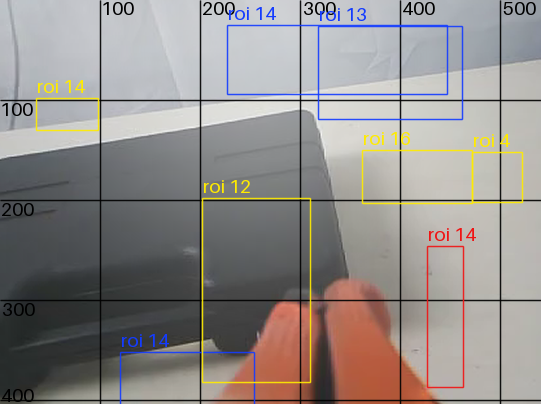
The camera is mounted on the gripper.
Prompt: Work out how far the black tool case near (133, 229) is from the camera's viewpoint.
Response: I'd say 16.4 inches.

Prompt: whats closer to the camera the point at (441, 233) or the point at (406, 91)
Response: The point at (441, 233) is nearer the lens.

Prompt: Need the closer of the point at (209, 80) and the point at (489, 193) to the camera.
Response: The point at (489, 193) is nearer the lens.

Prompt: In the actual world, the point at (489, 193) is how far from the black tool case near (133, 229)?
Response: approx 9.8 inches

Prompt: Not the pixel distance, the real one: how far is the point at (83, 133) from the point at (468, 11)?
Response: About 16.5 inches, straight-line.

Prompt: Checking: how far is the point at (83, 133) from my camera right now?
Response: Close to 26.3 inches.

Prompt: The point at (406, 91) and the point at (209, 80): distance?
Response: Approximately 9.3 inches.

